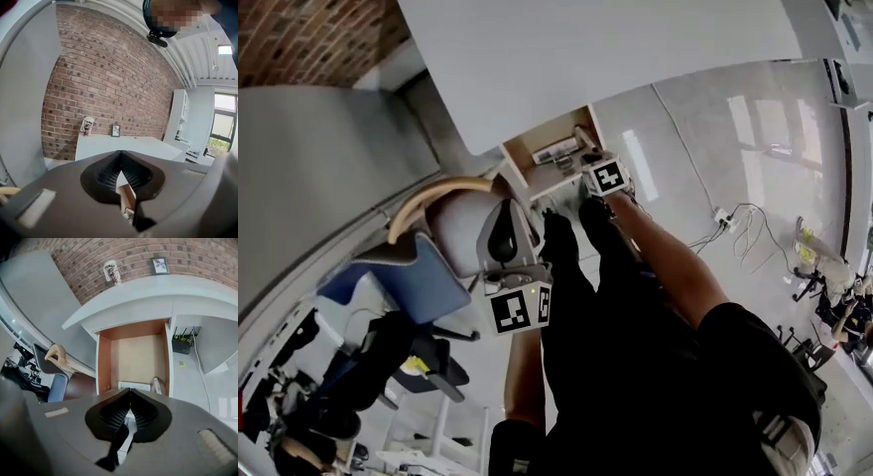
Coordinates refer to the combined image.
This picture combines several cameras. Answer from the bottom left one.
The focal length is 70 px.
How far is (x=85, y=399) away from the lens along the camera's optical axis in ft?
0.241

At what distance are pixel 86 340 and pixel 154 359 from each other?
2.221 feet

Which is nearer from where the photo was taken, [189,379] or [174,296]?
[174,296]

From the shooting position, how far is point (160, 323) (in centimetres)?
18.5

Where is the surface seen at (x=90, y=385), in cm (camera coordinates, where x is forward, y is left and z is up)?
(44.7, 19.7, -18.9)

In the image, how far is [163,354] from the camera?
260 millimetres

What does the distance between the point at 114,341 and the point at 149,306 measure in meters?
0.265

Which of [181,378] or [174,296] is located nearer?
[174,296]

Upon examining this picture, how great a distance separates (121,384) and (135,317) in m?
0.286

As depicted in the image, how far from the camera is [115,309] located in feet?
0.526

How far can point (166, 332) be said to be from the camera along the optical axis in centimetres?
18.3

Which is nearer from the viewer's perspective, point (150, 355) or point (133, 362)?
point (150, 355)

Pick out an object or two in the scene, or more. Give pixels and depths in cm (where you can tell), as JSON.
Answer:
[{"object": "white desk", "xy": [168, 296]}, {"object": "cup", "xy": [113, 271]}, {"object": "flat white box", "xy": [134, 385], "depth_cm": 29.3}, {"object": "wooden drawer", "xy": [137, 354], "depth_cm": 31.4}, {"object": "black box", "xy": [183, 345], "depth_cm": 59.7}]

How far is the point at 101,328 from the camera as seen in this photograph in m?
0.247

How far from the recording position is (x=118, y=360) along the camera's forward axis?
356 mm

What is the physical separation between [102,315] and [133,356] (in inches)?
8.39

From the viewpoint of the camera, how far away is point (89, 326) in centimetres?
24.0

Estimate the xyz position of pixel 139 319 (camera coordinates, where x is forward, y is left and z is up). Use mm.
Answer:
(178, -58, 108)
